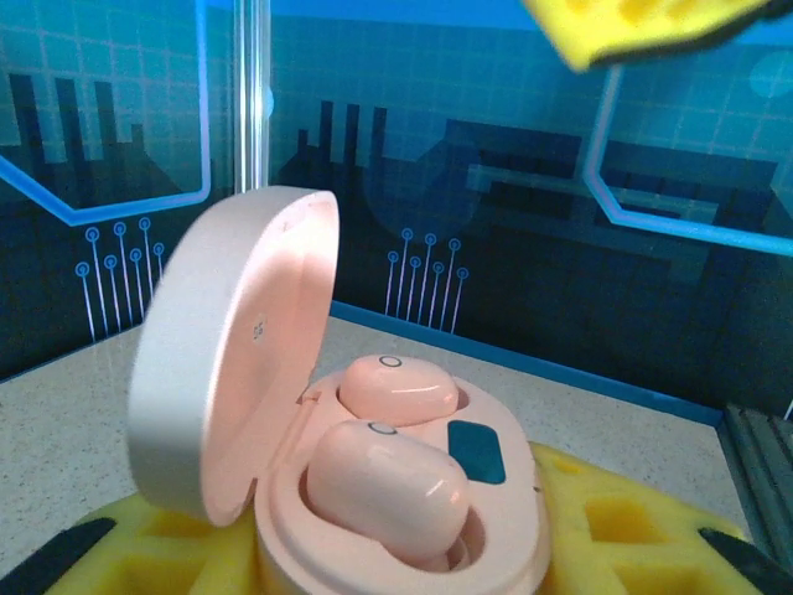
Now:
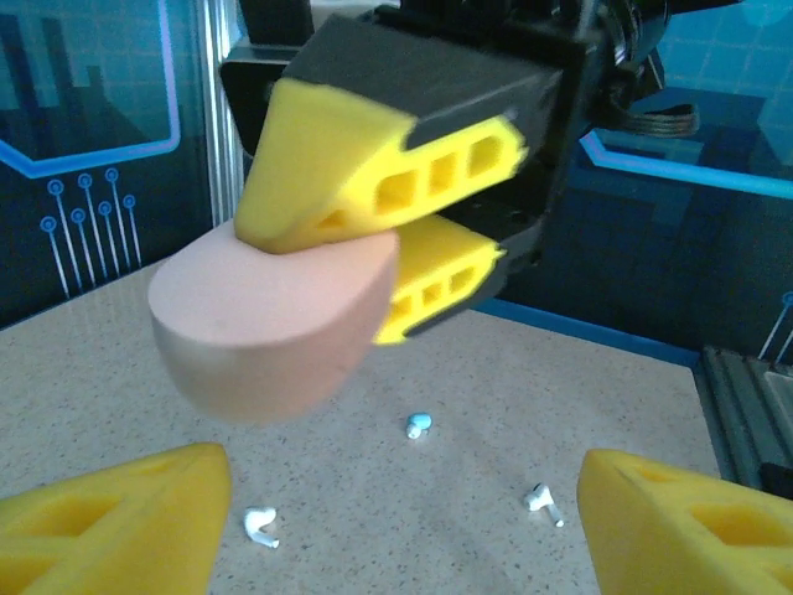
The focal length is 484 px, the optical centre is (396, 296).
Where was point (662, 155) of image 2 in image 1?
[678, 215]
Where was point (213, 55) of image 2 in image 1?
[246, 114]
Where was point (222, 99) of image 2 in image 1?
[252, 155]
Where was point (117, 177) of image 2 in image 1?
[149, 226]
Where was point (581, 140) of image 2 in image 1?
[598, 199]
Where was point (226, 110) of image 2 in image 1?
[255, 166]
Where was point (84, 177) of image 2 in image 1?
[119, 226]
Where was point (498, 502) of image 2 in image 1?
hidden
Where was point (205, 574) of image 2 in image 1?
out of view
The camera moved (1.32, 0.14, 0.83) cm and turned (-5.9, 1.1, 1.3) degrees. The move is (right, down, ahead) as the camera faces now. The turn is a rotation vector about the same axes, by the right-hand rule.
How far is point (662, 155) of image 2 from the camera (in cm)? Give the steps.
Same point in image 1: (678, 215)
Lens distortion: small
Corrected for the turn = (678, 215) rotated by (5.9, -1.1, -1.3) degrees = (670, 157)
Shift in x = 670 - 662 = 8 px, too small to triangulate
Depth by eye: about 54.6 cm
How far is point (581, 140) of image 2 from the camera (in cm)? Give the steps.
Same point in image 1: (598, 199)
Lens distortion: small
Corrected for the turn = (598, 199) rotated by (5.9, -1.1, -1.3) degrees = (590, 142)
Shift in x = 590 - 581 = 9 px, too small to triangulate
Depth by eye: about 57.1 cm
